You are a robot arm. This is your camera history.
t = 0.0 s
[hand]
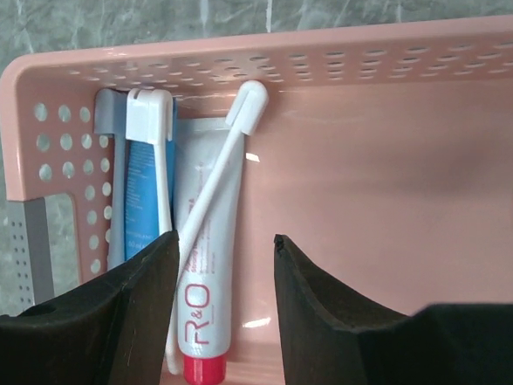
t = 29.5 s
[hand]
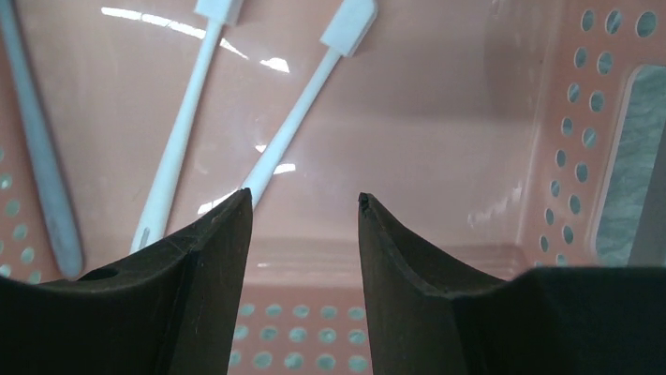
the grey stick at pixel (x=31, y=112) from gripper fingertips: 0.157 m
